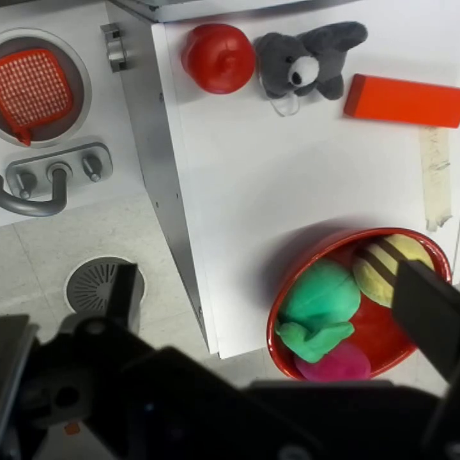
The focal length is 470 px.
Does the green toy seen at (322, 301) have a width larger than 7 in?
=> no
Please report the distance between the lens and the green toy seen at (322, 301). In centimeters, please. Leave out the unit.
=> 36.1
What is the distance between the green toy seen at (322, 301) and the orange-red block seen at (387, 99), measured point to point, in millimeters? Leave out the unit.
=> 157
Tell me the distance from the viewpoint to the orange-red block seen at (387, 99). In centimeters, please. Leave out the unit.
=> 34.3
